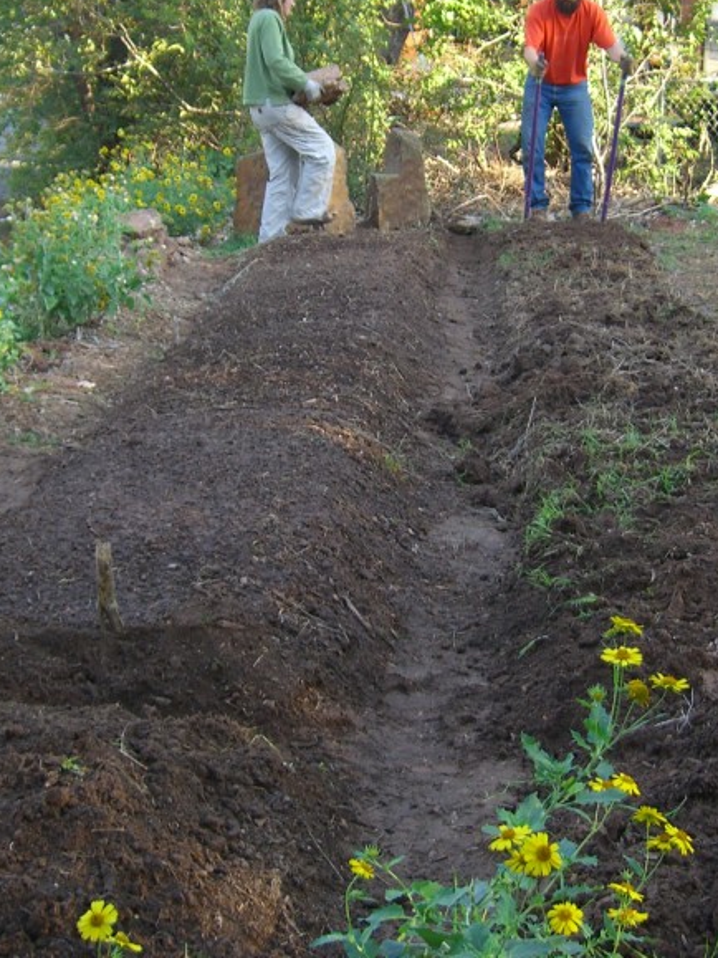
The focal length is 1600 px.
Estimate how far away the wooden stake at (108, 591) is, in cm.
403.9
